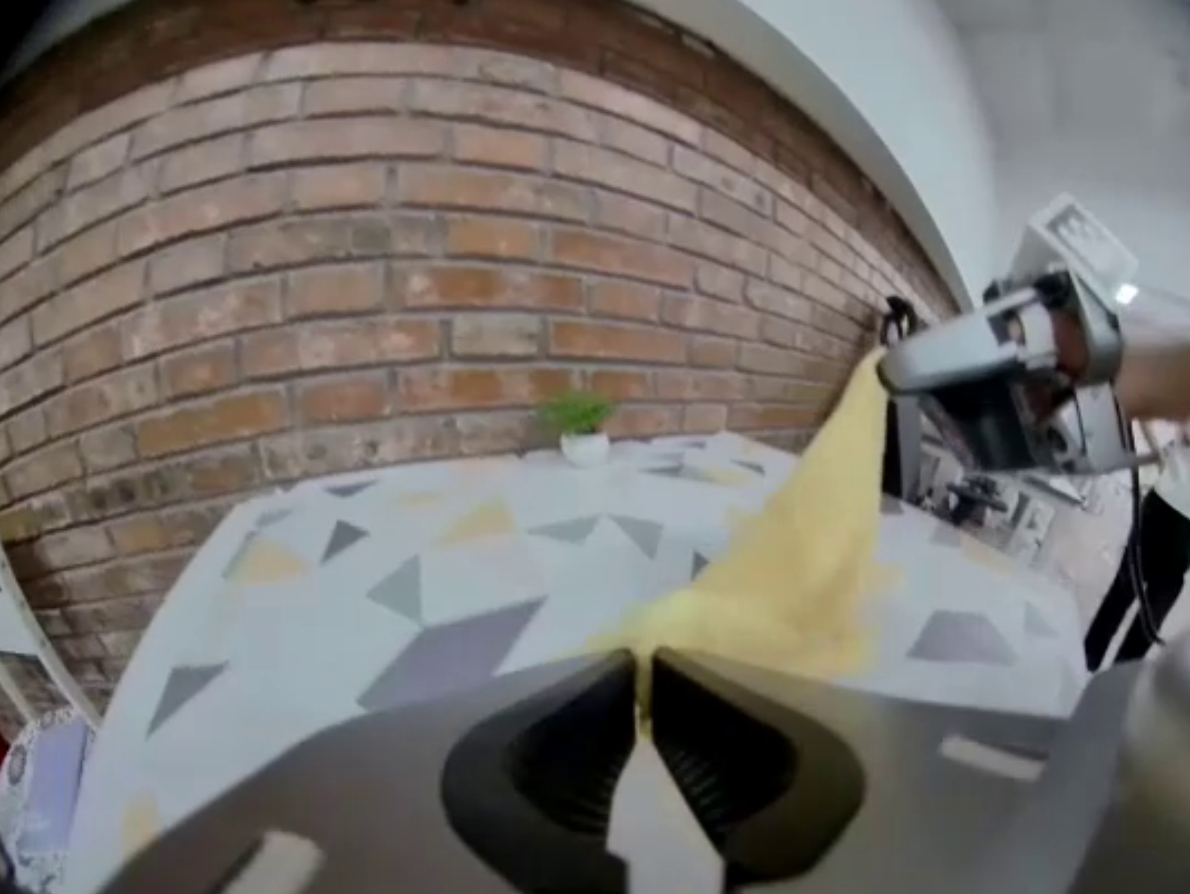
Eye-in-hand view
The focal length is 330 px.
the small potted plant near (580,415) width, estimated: 7.4 cm
